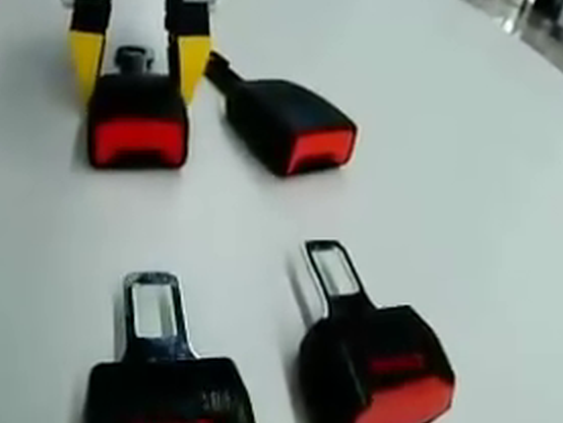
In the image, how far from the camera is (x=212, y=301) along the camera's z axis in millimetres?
172

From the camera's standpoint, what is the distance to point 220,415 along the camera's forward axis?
10.8 centimetres

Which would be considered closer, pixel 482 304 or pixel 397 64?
pixel 482 304

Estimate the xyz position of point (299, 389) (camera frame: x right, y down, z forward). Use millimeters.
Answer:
(10, 67, 155)

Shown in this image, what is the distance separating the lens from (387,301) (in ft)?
0.655

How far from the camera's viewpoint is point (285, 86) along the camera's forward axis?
0.267 meters

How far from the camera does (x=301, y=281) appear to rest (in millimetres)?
194

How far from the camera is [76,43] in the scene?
0.716ft

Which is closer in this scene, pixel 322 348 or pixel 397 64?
pixel 322 348

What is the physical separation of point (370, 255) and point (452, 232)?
71mm

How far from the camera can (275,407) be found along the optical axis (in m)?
0.147

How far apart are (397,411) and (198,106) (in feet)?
0.718

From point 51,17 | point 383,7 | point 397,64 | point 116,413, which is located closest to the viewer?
point 116,413

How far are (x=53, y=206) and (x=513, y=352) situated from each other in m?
0.249

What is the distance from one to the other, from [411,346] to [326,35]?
391 mm

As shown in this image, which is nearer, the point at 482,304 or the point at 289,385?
the point at 289,385

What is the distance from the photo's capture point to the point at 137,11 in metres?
0.398

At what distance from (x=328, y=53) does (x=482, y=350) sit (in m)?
0.313

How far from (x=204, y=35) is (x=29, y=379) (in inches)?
8.54

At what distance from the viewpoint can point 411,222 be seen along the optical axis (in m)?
0.249

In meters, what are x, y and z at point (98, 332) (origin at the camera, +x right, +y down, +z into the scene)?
(-0.068, 0.046, 0.147)

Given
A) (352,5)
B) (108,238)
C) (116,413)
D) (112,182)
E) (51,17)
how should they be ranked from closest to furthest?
1. (116,413)
2. (108,238)
3. (112,182)
4. (51,17)
5. (352,5)

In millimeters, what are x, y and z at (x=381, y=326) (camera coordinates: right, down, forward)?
(38, 41, 154)
